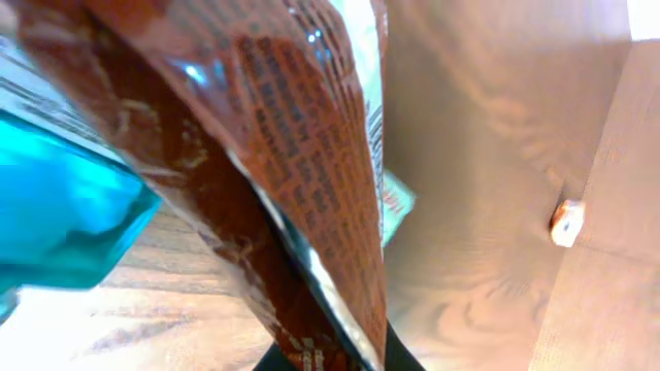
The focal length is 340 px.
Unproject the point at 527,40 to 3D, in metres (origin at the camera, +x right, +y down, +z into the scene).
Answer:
(0.189, -0.135, 0.313)

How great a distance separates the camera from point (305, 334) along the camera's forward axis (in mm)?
64

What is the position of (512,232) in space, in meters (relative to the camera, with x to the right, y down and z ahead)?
(0.224, 0.058, 0.402)

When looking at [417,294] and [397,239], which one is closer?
[397,239]

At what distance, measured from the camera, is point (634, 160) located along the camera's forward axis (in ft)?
1.95

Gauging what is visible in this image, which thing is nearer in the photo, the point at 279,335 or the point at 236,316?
the point at 279,335

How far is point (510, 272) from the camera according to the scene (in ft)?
1.43

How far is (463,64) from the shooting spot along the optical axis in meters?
0.25

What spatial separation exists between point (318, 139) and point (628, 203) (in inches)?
29.79

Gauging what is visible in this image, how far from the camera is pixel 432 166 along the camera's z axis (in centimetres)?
25.1

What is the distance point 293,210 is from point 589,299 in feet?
2.54

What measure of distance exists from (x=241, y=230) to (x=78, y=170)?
0.05 meters

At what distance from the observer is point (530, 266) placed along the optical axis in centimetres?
49.2

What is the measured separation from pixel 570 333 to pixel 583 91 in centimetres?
46.0

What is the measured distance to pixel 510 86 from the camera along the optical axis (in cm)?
30.8

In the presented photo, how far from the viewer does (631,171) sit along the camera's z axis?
596mm

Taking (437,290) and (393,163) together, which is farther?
(437,290)

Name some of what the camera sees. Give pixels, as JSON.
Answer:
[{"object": "crinkly brown packet", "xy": [299, 155]}]
